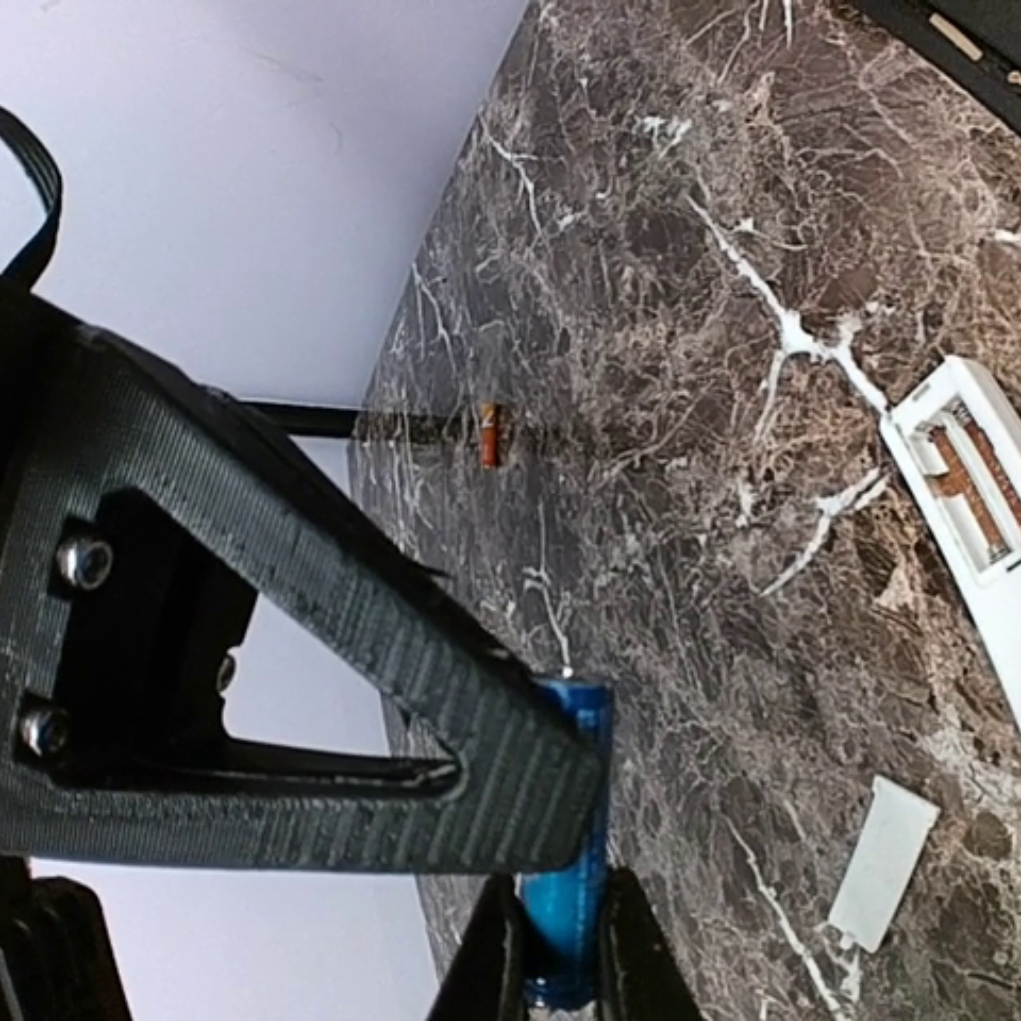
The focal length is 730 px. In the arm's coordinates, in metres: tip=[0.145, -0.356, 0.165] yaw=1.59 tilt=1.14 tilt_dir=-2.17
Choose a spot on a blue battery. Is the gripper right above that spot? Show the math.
Blue battery: at (560, 902)
Where the gripper would land: (1013, 748)
Offset right in the picture ≈ 0.016 m (as if seen from straight overhead; perspective puts the point's pixel left of the landing spot)
Offset up in the picture ≈ 0.008 m (as if seen from straight overhead; perspective puts the point's pixel below the landing spot)
Picture right, in the arm's axes = (cos(yaw), sin(yaw)) = (cos(1.59), sin(1.59)) = (-0.019, 1.000)
Picture up, in the arm's axes = (-sin(yaw), cos(yaw)) = (-1.000, -0.019)
Move = offset right × picture right + offset up × picture up = 0.016 × (-0.019, 1.000) + 0.008 × (-1.000, -0.019) = (-0.008, 0.016) m
New position = tip + move = (0.145, -0.356) + (-0.008, 0.016) = (0.137, -0.340) m
Distance to move = √((-0.008)² + 0.016²) = 0.018 m
Lined up (within 0.02 m)? 0.018 < 0.02, so yes
